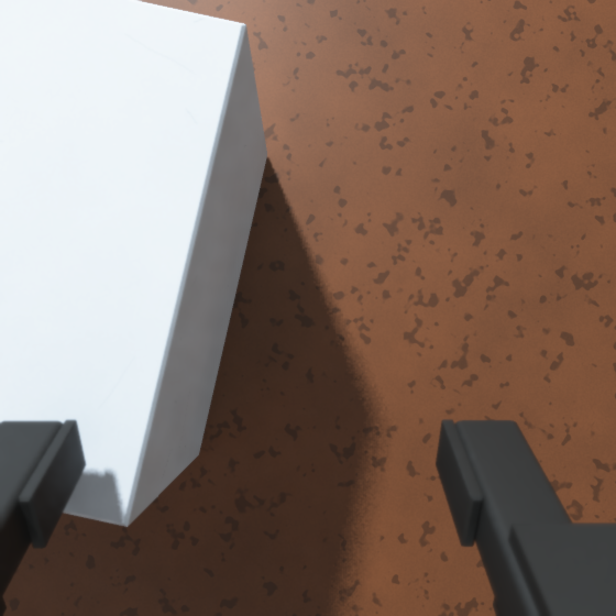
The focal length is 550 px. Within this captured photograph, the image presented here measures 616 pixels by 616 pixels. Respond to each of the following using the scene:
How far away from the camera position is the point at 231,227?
16.1 centimetres

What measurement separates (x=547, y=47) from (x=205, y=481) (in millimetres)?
204

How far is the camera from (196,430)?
178 mm

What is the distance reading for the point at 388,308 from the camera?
20.1cm

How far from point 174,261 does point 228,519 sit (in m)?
0.113

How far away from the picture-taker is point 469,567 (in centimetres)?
19.4

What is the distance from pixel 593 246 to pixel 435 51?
94 millimetres

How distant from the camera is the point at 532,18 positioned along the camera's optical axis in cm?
21.1

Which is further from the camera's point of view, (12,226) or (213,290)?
(213,290)

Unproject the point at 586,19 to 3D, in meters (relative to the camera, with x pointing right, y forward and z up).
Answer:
(0.106, 0.211, 0.110)

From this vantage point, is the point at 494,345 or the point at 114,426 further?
the point at 494,345

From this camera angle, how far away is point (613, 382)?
0.656 ft

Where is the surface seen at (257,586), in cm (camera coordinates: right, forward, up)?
(-1.7, 19.3, -9.7)

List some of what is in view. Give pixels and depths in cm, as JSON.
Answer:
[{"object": "box", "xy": [122, 230], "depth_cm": 11.8}]

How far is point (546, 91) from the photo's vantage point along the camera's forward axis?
20.8 cm

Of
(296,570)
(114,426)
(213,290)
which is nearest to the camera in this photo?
(114,426)

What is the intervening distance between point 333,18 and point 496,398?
154mm

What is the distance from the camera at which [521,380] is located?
0.655 feet
